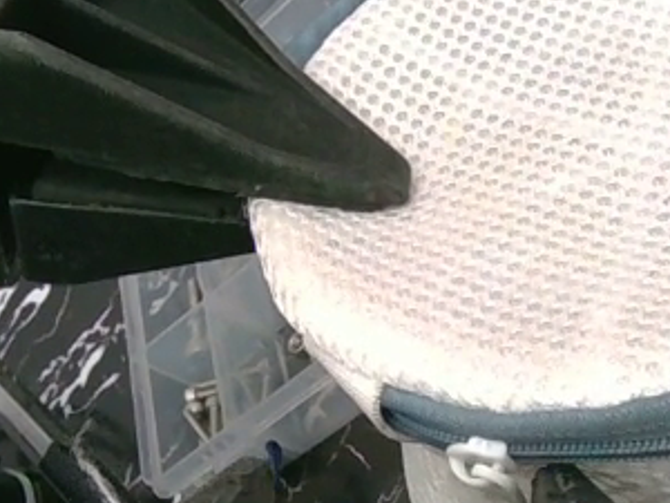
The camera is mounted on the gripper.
what depth is the spot at pixel (170, 229) at
No need to be exact.
Answer: ~198 mm
For the spot at pixel (470, 428) and the spot at pixel (222, 318), which is farther from the camera?
Answer: The spot at pixel (222, 318)
Using depth, how far is the spot at pixel (222, 318) from the spot at pixel (155, 258)? No need to be exact.
Answer: ~193 mm
Tell me how far into the scene the spot at pixel (295, 103) sits, measured from the camera. No need to be exact.
Answer: ~202 mm
